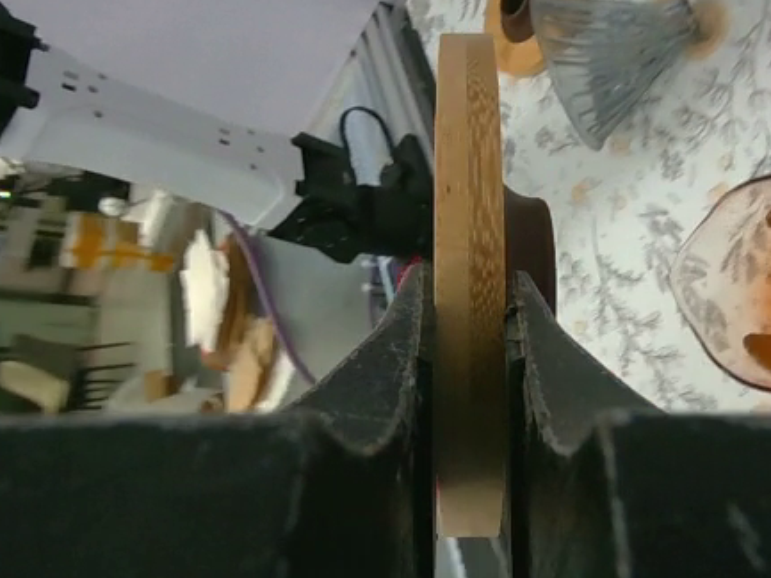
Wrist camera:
Hey, how wide's the disc at (469,372)? Use cm. Tell me briefly.
1.2 centimeters, roughly.
Estimate how far from the lens the disc at (469,372) is. Use cm. Tell me briefly.
It's about 11.2 centimeters away.
Please estimate the real-world length of the disc at (469,372), taking its longest visible dimension. Use cm. Tell me briefly.
9.7 centimeters, roughly.
